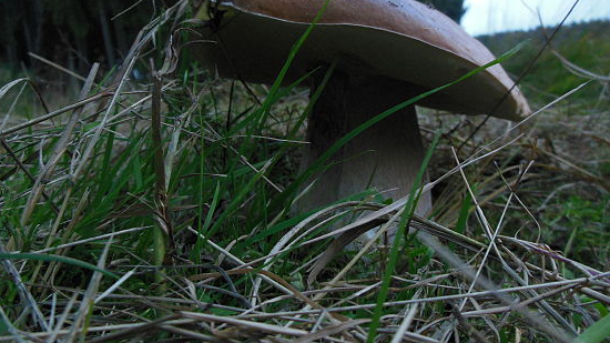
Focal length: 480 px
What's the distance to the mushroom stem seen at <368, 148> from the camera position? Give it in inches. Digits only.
9.4
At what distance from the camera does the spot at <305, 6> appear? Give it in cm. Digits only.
17.7
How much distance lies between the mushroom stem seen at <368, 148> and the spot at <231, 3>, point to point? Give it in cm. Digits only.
9.9
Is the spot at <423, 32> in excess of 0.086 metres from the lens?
yes
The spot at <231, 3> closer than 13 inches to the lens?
yes
